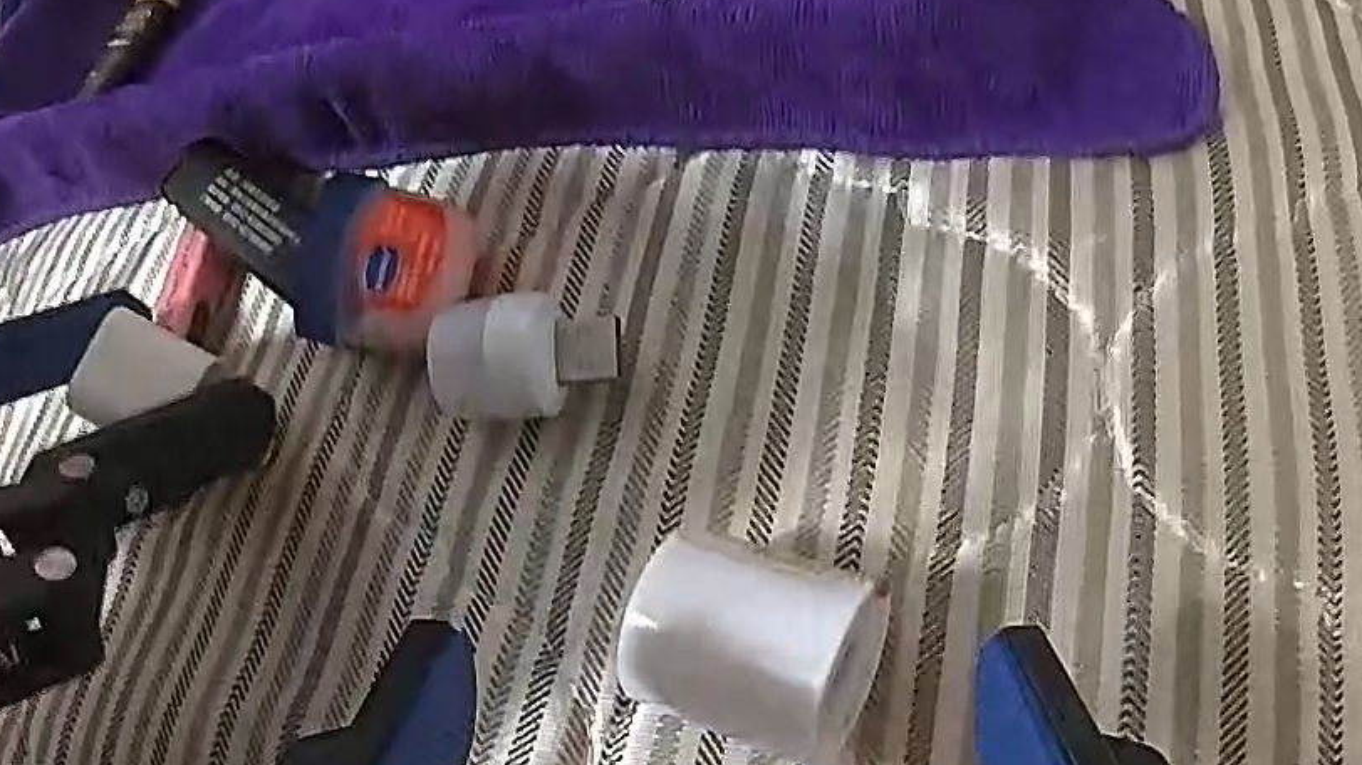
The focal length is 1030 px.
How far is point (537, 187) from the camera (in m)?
0.225
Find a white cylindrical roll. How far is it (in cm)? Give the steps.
Position in the image: (765, 650)
Edges: (715, 731), (782, 559)
Span in the image = sqrt((782 - 715)**2 + (731 - 559)**2) = 185 px
Physical span ~ 2.6 cm
Distance = focal length * physical span / span in the image = 1030 * 2.6 / 185 = 14.5 cm
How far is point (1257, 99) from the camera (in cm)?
18.8
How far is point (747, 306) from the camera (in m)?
0.195
